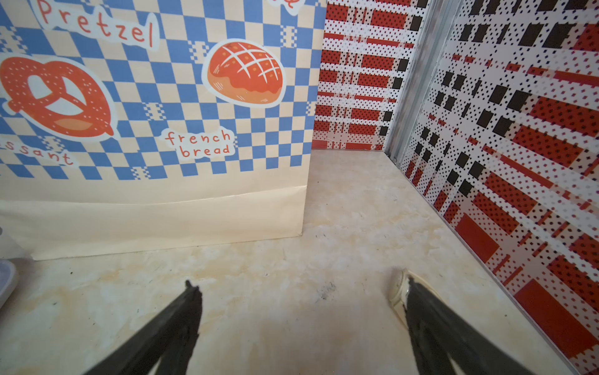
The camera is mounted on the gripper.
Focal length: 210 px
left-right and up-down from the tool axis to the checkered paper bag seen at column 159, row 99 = 0.098 meters to the left and 0.071 meters up
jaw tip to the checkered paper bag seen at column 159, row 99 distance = 0.153 meters
